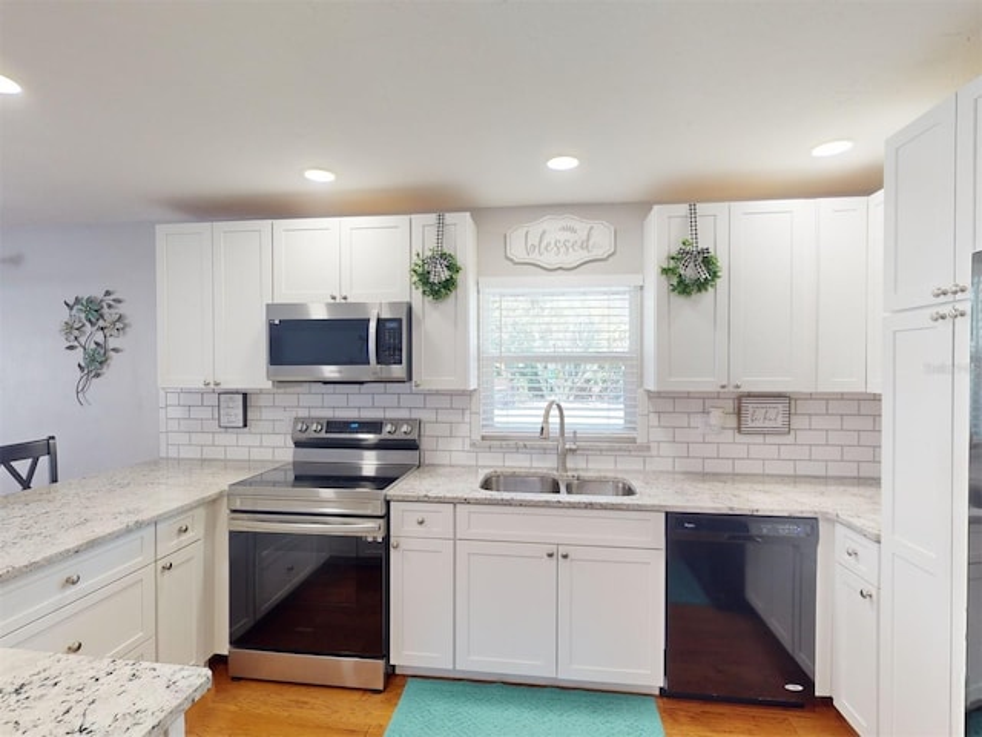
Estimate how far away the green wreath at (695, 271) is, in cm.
236.3
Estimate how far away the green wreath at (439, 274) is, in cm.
249.2
